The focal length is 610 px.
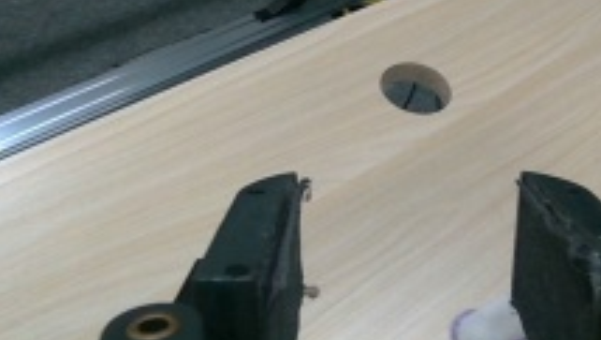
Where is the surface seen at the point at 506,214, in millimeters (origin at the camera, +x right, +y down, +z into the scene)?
(122, 26, 349)

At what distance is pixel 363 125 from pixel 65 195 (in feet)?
0.576

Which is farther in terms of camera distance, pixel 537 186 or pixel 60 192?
pixel 60 192

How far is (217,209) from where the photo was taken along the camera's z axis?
0.337 m

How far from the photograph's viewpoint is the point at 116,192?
33.9 centimetres

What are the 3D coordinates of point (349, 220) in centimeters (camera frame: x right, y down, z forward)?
(2.8, 2.8, 33.8)

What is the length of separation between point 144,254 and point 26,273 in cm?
5.4

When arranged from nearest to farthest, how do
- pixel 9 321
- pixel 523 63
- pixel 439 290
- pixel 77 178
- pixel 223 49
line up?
pixel 9 321 → pixel 439 290 → pixel 77 178 → pixel 523 63 → pixel 223 49

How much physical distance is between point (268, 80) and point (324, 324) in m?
0.172

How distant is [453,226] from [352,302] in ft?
0.256

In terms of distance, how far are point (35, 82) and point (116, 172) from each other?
3.272 feet

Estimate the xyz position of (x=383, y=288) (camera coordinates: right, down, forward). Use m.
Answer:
(0.044, 0.061, 0.314)

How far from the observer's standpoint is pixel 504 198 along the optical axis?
35.7cm

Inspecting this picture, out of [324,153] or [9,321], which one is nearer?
[9,321]

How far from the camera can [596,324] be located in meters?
0.069

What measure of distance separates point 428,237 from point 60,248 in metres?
0.191

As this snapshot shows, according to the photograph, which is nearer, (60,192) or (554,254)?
(554,254)

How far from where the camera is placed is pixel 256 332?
0.242 feet

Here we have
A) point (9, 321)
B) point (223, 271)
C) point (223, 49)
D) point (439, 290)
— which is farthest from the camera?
point (223, 49)

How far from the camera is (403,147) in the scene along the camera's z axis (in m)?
0.376

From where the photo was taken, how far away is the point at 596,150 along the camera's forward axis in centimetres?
38.8

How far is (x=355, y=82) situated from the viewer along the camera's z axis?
0.408 meters

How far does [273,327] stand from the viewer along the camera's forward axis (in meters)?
0.078
